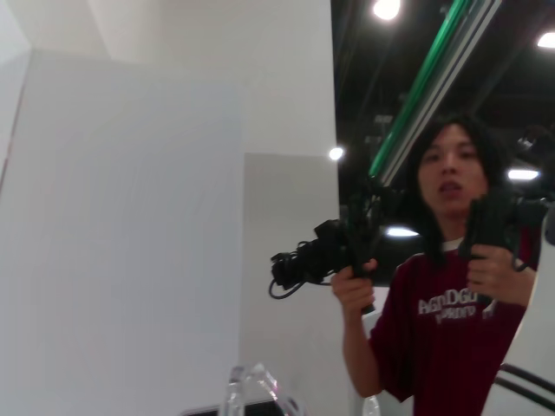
The straight-line distance between point column 80, row 270 and the person seen at column 441, row 295 is seventy-one centimetres.
In this image, the depth of the person seen at column 441, row 295 is roughly one hundred ten centimetres.
Measured from the camera, point column 188, row 137 is ninety-five centimetres away.
